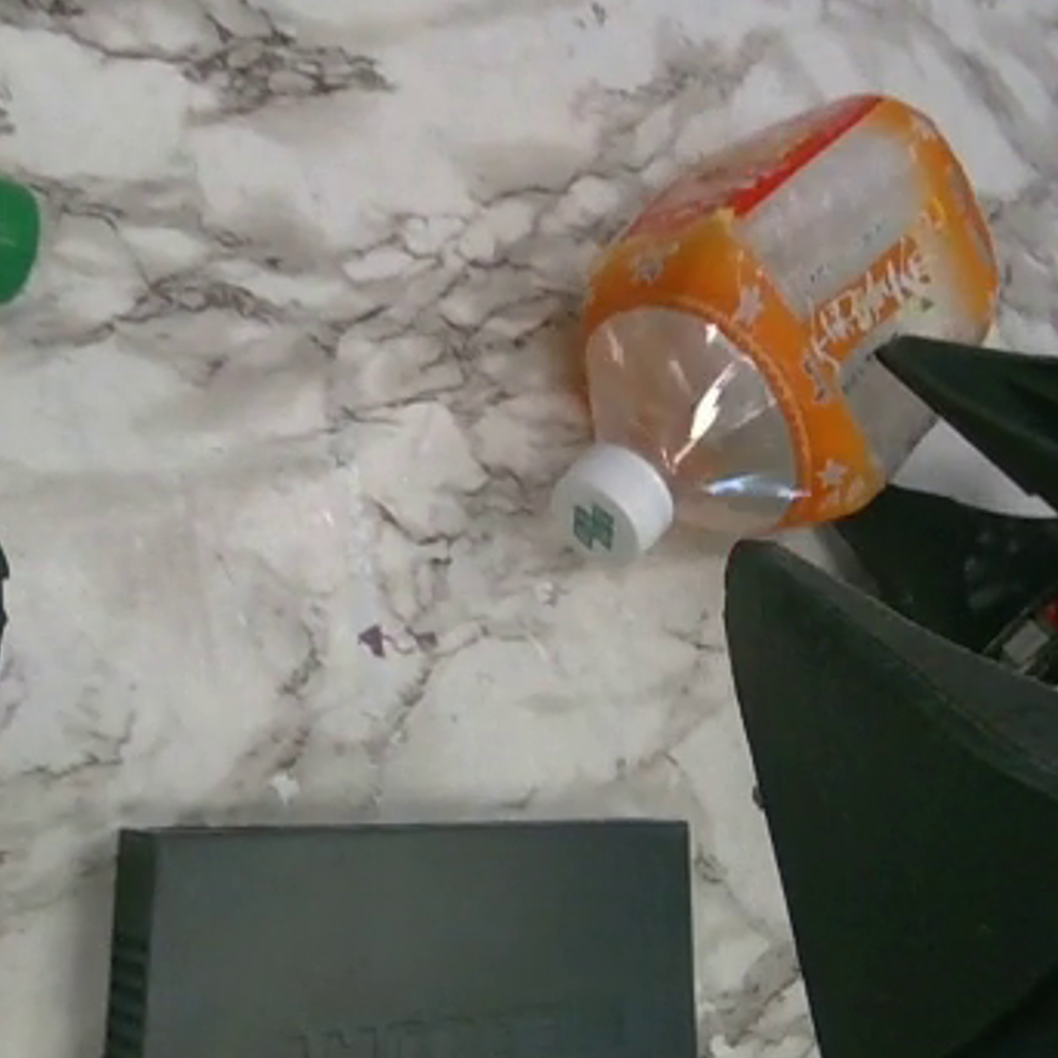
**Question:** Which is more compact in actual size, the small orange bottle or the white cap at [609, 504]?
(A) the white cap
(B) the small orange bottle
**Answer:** (A) the white cap

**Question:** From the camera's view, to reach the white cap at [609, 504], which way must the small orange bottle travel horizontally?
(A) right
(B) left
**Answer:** (B) left

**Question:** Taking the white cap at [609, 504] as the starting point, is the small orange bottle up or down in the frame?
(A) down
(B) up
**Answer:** (B) up

